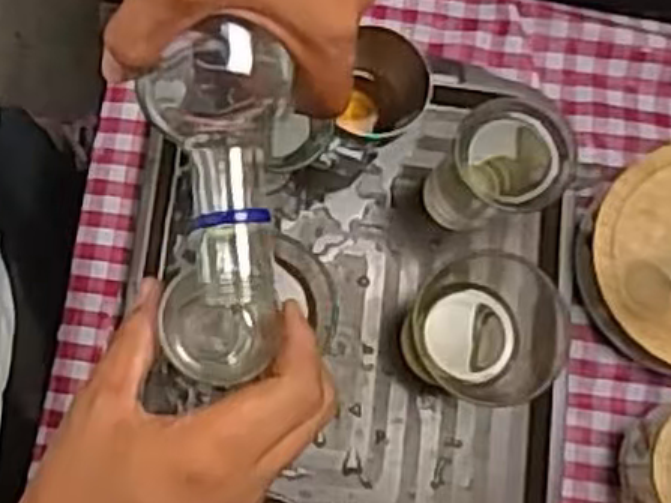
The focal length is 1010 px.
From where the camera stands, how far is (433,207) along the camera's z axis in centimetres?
74.5

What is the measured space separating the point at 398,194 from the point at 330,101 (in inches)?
14.55

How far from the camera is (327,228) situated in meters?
0.739

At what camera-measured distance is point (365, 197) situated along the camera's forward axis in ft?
2.457

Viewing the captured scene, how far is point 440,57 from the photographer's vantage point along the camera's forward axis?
76.7cm

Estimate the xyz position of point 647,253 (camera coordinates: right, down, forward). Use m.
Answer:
(0.201, -0.001, 0.724)

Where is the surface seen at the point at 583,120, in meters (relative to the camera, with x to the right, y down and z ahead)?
(0.175, -0.098, 0.786)

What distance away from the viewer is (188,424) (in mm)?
354

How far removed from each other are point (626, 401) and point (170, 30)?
1.676ft

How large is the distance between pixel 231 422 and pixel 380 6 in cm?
49.7

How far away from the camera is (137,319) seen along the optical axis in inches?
15.35

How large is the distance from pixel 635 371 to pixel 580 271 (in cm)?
7.6

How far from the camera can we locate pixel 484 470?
72.6cm

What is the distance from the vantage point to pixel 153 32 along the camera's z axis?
0.334m

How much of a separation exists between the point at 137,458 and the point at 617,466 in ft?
1.539

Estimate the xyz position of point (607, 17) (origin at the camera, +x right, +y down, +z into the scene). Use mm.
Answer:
(194, -175, 789)

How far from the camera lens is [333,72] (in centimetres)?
36.8
